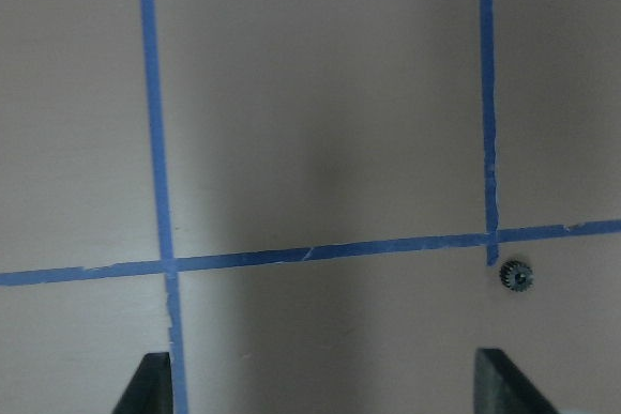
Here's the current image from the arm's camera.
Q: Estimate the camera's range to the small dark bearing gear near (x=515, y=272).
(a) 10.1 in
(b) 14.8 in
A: (b) 14.8 in
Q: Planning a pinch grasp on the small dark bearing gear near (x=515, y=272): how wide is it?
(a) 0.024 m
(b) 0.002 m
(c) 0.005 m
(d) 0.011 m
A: (a) 0.024 m
